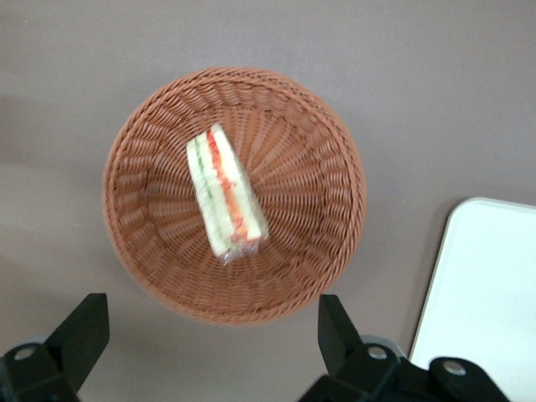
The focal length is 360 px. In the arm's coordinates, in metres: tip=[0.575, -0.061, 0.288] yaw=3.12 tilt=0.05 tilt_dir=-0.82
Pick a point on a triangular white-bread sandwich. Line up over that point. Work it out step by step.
Triangular white-bread sandwich: at (225, 201)
Going straight down, the gripper lands at: (235, 216)
Offset right in the picture ≈ -0.010 m
Offset up in the picture ≈ 0.013 m
Picture right, in the arm's axes = (cos(yaw), sin(yaw)) = (cos(3.12), sin(3.12)) = (-1.000, 0.022)
Picture up, in the arm's axes = (-sin(yaw), cos(yaw)) = (-0.022, -1.000)
Move = offset right * picture right + offset up * picture up = -0.010 * (-1.000, 0.022) + 0.013 * (-0.022, -1.000) = (0.010, -0.013) m
Target = tip + move = (0.575, -0.061) + (0.010, -0.013) = (0.585, -0.074) m
Distance to move = sqrt(0.010^2 + (-0.013)^2) = 0.016 m
Lined up before the move (within 0.02 m)? 0.016 < 0.02, so yes
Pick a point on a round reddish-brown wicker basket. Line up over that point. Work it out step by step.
Round reddish-brown wicker basket: at (148, 152)
Going straight down, the gripper lands at: (235, 216)
Offset right in the picture ≈ -0.107 m
Offset up in the picture ≈ 0.057 m
Picture right, in the arm's axes = (cos(yaw), sin(yaw)) = (cos(3.12), sin(3.12)) = (-1.000, 0.022)
Picture up, in the arm's axes = (-sin(yaw), cos(yaw)) = (-0.022, -1.000)
Move = offset right * picture right + offset up * picture up = -0.107 * (-1.000, 0.022) + 0.057 * (-0.022, -1.000) = (0.106, -0.059) m
Target = tip + move = (0.575, -0.061) + (0.106, -0.059) = (0.681, -0.120) m
Distance to move = sqrt(0.106^2 + (-0.059)^2) = 0.121 m
Lined up before the move (within 0.02 m)? 0.121 >= 0.02, so no
